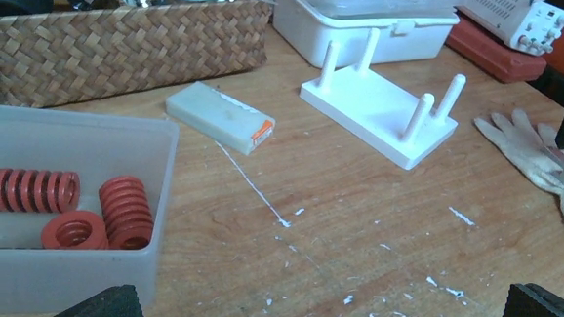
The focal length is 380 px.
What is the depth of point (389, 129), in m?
0.418
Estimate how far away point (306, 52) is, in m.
0.514
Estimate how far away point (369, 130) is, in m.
0.409
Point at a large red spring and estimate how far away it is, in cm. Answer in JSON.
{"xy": [26, 189], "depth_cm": 24.1}
